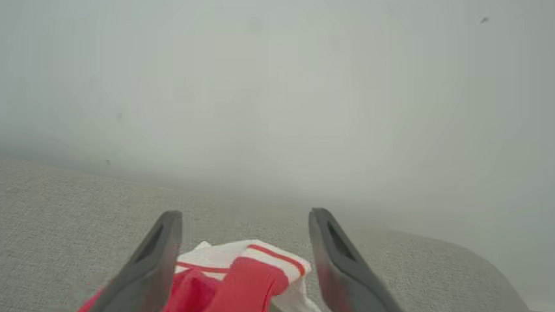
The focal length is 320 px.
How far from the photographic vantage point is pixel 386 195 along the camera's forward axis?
1.544ft

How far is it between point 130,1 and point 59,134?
0.21 metres

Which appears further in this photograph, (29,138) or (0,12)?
(29,138)

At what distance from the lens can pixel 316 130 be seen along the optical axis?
0.42 m

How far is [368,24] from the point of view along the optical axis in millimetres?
357

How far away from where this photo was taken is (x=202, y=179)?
0.47m

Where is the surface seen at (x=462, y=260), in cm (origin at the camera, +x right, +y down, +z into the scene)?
(19.2, 10.7, 32.4)

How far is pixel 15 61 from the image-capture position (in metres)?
0.38

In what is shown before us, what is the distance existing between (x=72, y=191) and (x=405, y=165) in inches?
15.77

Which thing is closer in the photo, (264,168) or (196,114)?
(196,114)

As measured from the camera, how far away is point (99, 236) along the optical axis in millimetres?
251

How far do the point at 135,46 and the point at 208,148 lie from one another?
0.15 metres

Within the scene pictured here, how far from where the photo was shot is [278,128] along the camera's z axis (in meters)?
0.42

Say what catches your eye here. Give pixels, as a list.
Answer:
- white-banded sleeve (257, 255)

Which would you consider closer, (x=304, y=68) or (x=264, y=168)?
(x=304, y=68)

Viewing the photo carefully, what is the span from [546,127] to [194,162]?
1.476 feet

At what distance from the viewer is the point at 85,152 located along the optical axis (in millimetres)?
447

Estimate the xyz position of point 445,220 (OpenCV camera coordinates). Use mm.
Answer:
(258, 99, 492)
